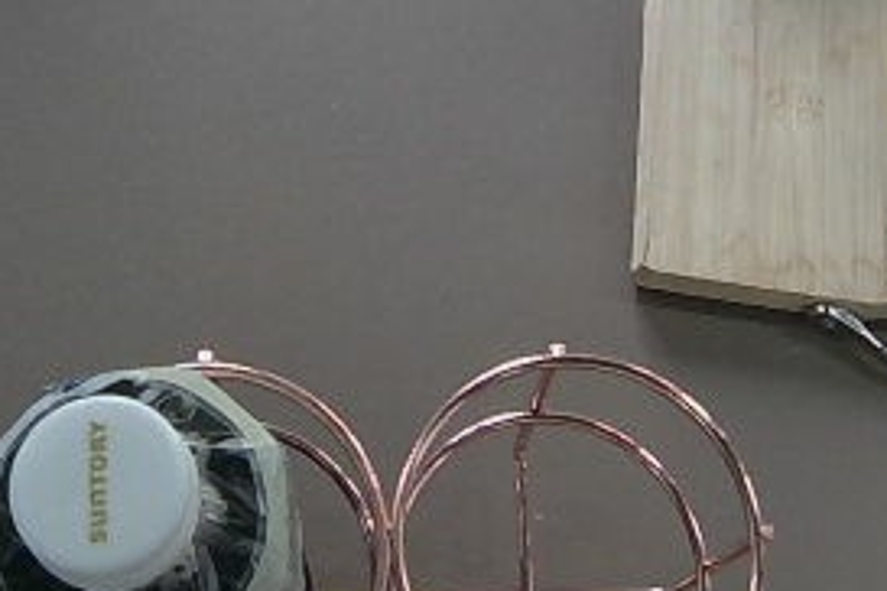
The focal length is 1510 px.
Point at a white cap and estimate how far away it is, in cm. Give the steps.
Pixel: (102, 488)
Endpoints: (35, 425), (173, 563)
Apparent size = √((173 - 35)² + (563 - 425)²) = 195 px
Real size ≈ 3.8 cm
Depth = focal length · real size / apparent size = 1510 · 3.8 / 195 = 29.4 cm
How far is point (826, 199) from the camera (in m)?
0.52
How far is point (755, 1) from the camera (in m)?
0.56
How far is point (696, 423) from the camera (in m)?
0.50
